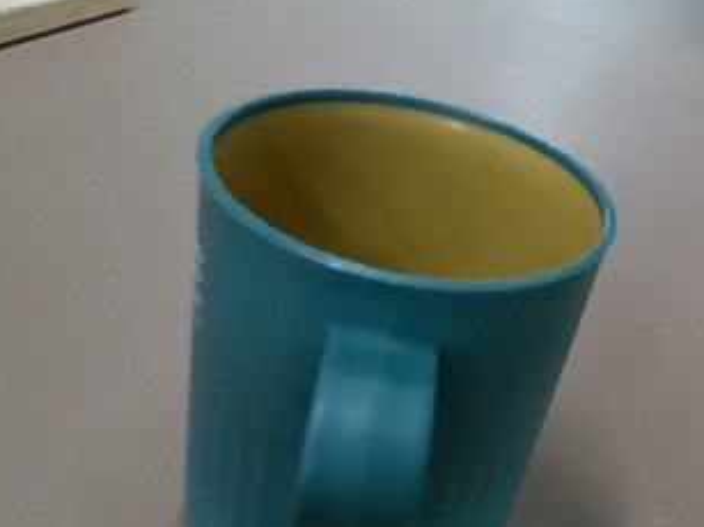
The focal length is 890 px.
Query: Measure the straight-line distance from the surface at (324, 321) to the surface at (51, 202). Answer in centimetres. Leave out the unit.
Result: 21.0
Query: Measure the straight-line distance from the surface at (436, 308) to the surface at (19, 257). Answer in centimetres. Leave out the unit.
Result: 19.3
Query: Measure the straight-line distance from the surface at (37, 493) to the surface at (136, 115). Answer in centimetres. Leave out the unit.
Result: 22.6
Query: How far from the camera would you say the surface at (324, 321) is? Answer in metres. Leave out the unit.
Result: 0.147
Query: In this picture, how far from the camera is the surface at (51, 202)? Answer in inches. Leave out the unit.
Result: 12.9
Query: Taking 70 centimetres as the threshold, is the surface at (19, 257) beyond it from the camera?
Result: Nope.
